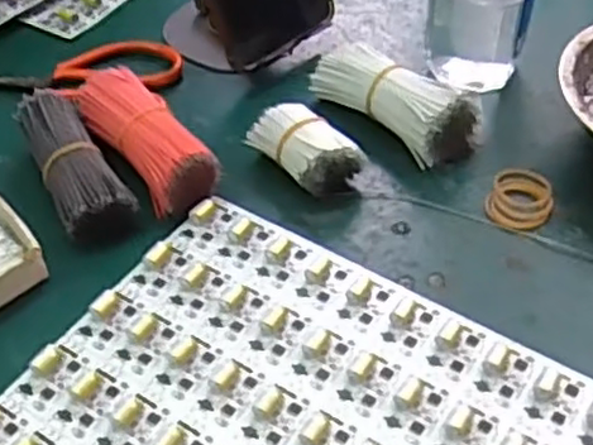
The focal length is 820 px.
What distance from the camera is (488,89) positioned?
1.526ft

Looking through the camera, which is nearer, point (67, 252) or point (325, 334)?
point (325, 334)

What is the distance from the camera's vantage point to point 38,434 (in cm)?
32.3

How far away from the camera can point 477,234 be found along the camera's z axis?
0.392m

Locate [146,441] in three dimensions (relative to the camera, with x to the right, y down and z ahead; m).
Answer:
(-0.059, 0.086, 0.320)

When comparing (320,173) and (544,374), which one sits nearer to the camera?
(544,374)

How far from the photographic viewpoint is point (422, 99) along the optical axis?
40.8 cm

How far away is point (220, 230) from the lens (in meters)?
0.394

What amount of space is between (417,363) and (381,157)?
127mm

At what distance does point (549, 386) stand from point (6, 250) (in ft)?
0.801

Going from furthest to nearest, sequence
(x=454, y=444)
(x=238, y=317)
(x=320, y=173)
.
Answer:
1. (x=320, y=173)
2. (x=238, y=317)
3. (x=454, y=444)

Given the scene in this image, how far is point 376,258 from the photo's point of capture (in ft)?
1.253

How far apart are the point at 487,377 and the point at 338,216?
10.9 cm

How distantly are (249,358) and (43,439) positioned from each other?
3.44 inches

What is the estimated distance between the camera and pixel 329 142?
1.298 ft

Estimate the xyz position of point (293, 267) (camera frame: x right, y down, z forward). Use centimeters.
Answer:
(-0.1, 2.1, 37.8)

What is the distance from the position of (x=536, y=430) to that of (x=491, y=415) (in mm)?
18

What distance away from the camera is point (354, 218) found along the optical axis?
40.0 cm

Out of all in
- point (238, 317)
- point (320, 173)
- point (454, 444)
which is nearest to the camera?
point (454, 444)

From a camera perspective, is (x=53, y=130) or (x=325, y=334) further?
(x=53, y=130)

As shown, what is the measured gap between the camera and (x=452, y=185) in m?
0.415

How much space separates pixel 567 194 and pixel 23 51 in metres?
0.328

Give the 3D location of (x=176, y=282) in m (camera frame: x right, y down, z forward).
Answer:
(-0.055, 0.027, 0.373)
